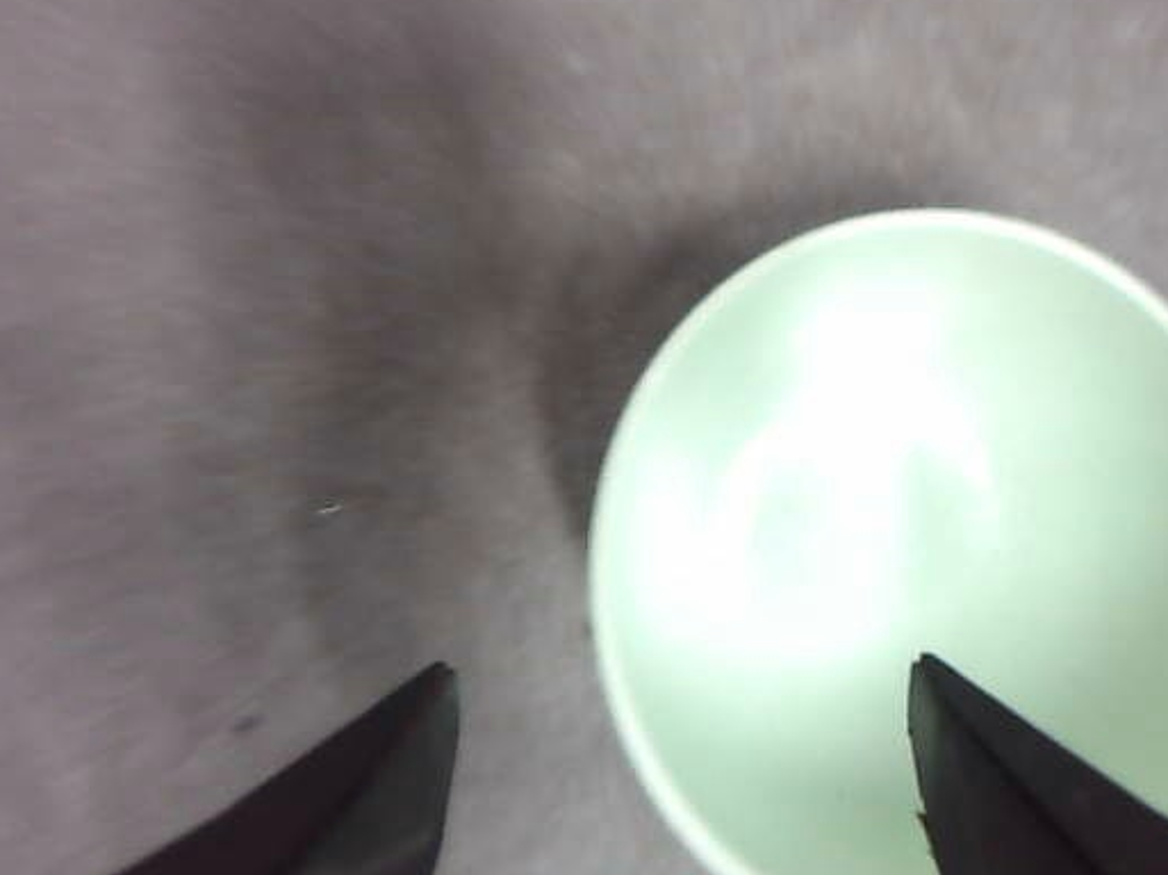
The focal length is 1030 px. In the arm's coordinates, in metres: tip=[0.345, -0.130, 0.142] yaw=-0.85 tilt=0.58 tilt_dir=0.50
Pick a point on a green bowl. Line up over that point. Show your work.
Green bowl: at (932, 434)
Going straight down, the gripper lands at: (643, 678)
Gap right in the picture: about 0.073 m
Gap up in the picture: about 0.056 m
Picture right, in the arm's axes = (cos(yaw), sin(yaw)) = (cos(-0.85), sin(-0.85)) = (0.660, -0.751)
Picture up, in the arm's axes = (-sin(yaw), cos(yaw)) = (0.751, 0.660)
Move = gap right * picture right + gap up * picture up = 0.073 * (0.660, -0.751) + 0.056 * (0.751, 0.660) = (0.090, -0.018) m
Target = tip + move = (0.345, -0.130) + (0.090, -0.018) = (0.435, -0.148) m
Distance to move = sqrt(0.090^2 + (-0.018)^2) = 0.092 m
Already lined up (within 0.02 m)? 0.092 >= 0.02, so no
